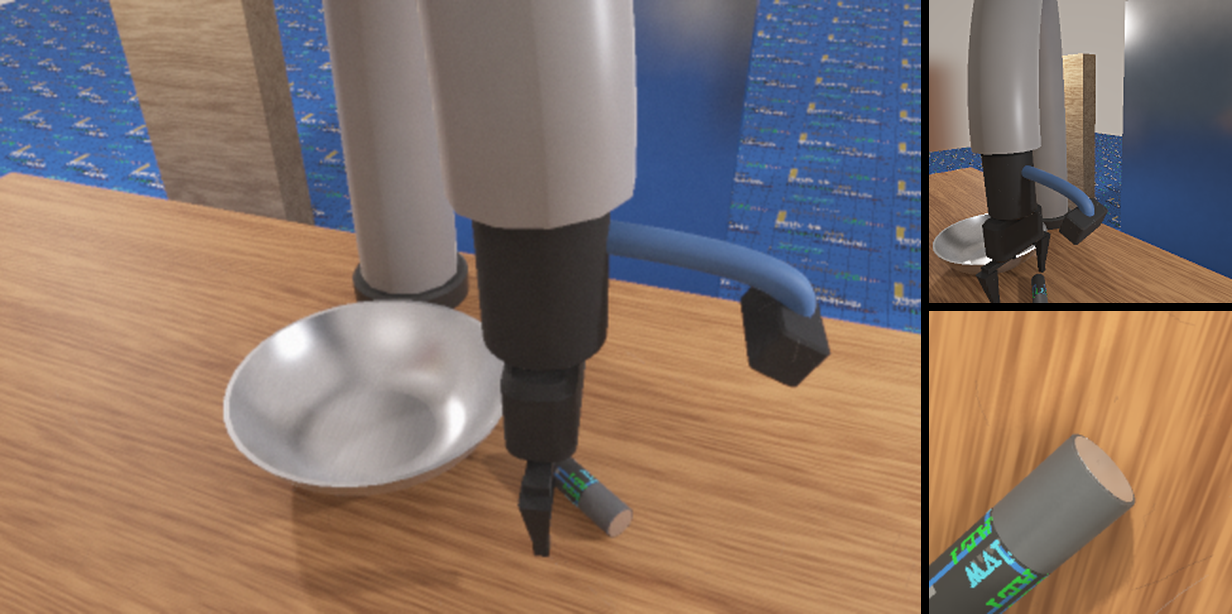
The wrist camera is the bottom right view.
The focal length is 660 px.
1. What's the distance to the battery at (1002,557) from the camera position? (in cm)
12.7 centimetres
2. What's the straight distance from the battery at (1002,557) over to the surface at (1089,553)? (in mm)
26 millimetres
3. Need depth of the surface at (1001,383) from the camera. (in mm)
132 millimetres
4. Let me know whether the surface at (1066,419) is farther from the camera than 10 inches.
No
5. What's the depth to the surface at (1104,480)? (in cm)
12.3 centimetres
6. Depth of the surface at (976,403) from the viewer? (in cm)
13.4 centimetres
